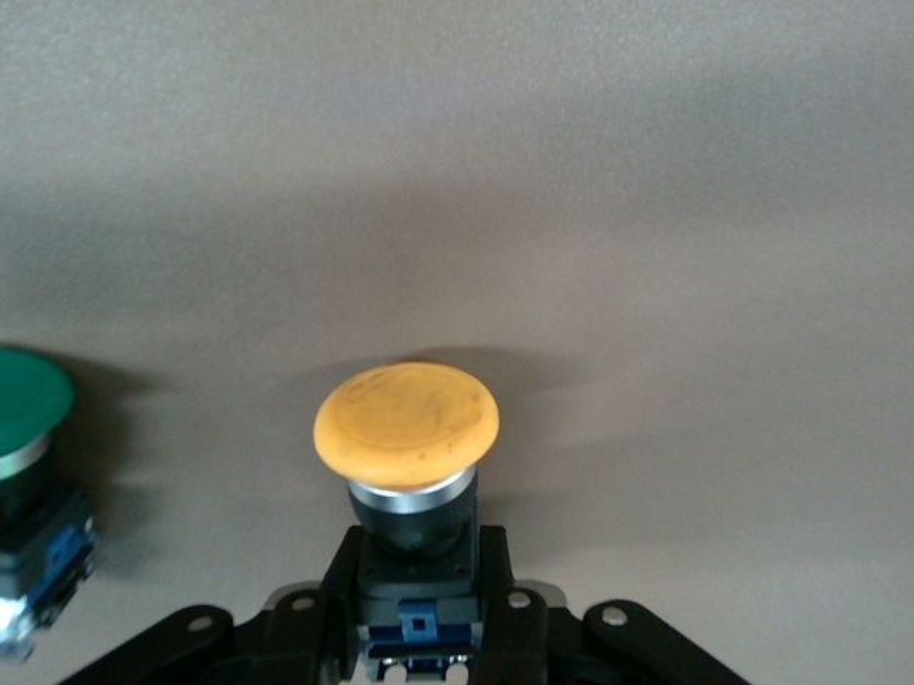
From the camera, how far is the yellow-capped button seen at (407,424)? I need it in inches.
I'd say 4.6 inches.
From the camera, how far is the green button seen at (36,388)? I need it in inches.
I'd say 5.1 inches.
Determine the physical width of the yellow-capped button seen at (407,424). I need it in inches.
It's about 1.5 inches across.
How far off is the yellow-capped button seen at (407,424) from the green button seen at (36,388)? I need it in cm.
9.1 centimeters
